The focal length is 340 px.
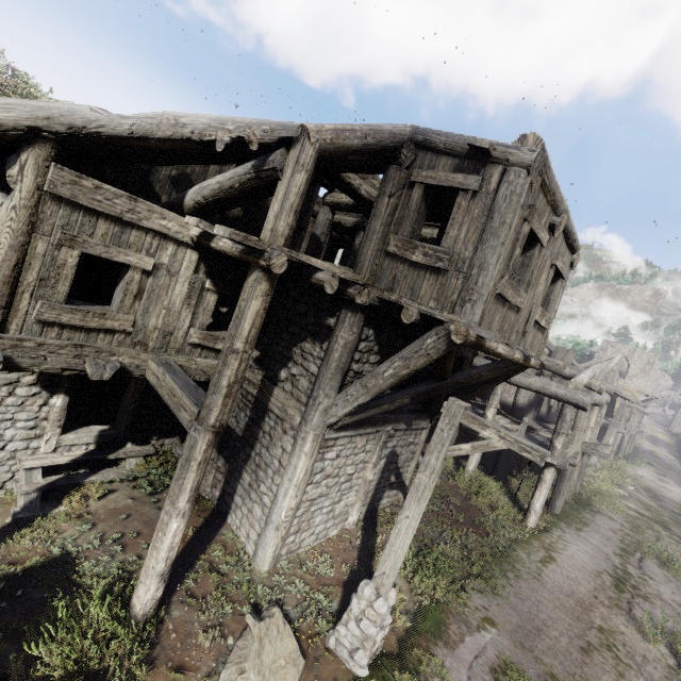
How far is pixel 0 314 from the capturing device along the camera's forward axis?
16.5 feet

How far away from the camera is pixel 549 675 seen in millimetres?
6387

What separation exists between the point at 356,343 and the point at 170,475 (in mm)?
6434

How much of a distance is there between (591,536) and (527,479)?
3.39 m

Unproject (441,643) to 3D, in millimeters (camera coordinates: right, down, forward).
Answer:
(1893, 5699, 6410)

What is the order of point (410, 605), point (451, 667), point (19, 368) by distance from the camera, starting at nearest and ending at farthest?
point (19, 368)
point (451, 667)
point (410, 605)

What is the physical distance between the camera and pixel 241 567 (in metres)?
7.01

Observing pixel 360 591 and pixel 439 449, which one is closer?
pixel 439 449

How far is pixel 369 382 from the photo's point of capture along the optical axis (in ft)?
20.1

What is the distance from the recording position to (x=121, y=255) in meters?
5.78

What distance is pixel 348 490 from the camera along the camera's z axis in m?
8.40

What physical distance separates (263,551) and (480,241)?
7.15m

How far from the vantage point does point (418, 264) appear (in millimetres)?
5945

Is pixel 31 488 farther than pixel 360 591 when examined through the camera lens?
Yes

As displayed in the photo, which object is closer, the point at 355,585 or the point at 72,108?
the point at 72,108

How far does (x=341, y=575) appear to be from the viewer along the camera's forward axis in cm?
744

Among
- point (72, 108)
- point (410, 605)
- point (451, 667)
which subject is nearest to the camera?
point (72, 108)

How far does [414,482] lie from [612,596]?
8.26 m

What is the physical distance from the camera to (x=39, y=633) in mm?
5113

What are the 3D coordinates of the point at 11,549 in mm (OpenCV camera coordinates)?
(-6200, 3936, 6410)

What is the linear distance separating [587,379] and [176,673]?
14185 mm

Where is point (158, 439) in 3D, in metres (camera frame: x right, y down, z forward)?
(-5.26, 2.87, 9.82)

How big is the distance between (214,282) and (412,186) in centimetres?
430
